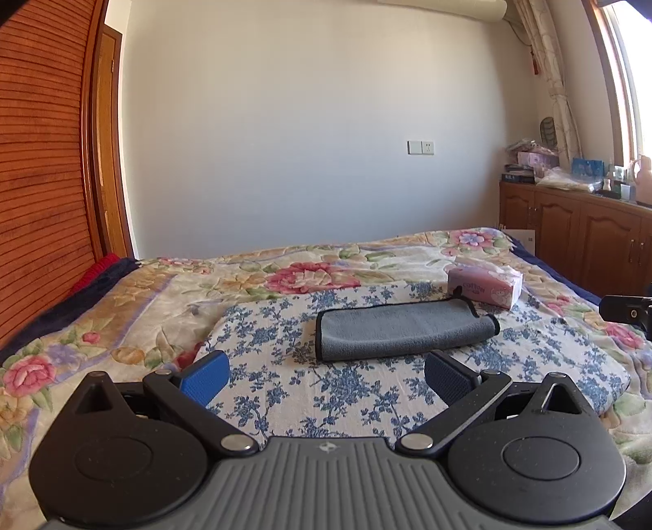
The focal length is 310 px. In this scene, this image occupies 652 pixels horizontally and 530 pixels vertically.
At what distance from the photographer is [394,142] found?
1721 mm

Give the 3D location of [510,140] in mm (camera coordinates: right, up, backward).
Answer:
(1277, 888, -1713)

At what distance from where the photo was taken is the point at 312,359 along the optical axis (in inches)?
17.50

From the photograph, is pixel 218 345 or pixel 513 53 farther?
pixel 513 53

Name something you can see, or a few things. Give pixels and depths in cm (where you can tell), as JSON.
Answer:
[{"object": "floral blanket", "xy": [122, 310], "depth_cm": 62.4}, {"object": "pink tissue box", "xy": [486, 287], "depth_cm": 56.6}, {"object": "wooden headboard", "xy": [40, 163]}, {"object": "blue-flowered cloth", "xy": [334, 392], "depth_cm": 36.5}, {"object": "grey towel", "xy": [402, 330], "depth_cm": 48.7}]

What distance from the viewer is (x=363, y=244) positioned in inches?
43.57

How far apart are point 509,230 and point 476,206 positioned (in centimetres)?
30.6

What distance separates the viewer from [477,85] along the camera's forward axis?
1.60 m

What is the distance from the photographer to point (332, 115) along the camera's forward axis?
1.66 m

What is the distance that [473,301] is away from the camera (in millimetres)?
592

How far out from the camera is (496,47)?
149.0cm

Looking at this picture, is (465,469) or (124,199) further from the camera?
(124,199)

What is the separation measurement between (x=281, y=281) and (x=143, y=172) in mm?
1498

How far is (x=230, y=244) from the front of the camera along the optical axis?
73.30 inches

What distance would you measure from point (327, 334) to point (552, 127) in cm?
215.2

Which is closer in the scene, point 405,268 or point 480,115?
point 405,268

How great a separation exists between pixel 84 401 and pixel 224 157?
1.85m

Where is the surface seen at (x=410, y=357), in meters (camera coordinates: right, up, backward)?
(0.126, -0.136, -0.425)
